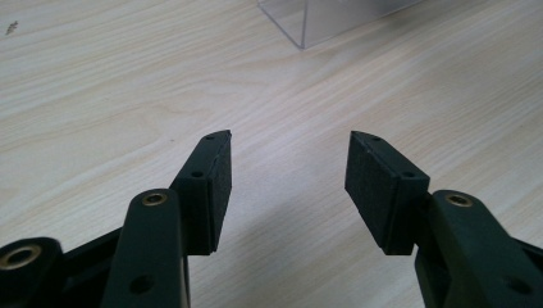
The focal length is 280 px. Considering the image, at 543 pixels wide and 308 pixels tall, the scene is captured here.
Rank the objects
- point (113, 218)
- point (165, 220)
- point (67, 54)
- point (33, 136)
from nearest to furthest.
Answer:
point (165, 220) < point (113, 218) < point (33, 136) < point (67, 54)

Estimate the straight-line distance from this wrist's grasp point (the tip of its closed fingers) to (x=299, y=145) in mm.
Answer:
42

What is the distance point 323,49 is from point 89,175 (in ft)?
0.534

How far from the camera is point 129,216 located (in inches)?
2.61

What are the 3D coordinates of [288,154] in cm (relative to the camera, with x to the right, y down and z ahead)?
(0.9, 0.0, 15.0)

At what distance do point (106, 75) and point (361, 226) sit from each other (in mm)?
181

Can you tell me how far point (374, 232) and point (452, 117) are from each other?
0.379 feet

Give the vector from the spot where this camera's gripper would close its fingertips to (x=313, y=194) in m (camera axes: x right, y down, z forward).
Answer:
(0.011, 0.018, 0.026)

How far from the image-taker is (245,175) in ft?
0.471

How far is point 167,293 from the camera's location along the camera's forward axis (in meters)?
0.047

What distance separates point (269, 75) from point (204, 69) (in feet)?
0.142

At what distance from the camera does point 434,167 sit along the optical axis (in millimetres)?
145

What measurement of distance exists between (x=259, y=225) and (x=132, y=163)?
0.076m

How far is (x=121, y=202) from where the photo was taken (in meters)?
0.136

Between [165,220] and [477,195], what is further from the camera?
[477,195]

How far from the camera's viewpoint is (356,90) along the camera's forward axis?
0.567 feet

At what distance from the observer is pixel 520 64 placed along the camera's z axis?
0.184 metres

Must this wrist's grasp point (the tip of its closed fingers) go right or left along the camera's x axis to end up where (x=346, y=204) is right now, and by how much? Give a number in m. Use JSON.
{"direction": "right", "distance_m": 0.026}

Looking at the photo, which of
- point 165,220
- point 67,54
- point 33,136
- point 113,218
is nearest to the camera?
point 165,220

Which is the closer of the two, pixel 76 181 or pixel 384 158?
pixel 384 158

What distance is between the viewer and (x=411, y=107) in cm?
16.6

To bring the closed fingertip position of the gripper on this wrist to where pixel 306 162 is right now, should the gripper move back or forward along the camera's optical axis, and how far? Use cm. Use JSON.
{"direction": "forward", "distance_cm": 3.6}

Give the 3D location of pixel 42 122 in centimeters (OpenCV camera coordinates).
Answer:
(-13.4, -1.9, 16.2)

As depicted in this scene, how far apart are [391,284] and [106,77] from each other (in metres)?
0.200

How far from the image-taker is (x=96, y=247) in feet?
0.220

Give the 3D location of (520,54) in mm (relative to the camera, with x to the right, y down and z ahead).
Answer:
(170, -68, 189)

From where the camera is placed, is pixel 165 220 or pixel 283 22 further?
pixel 283 22
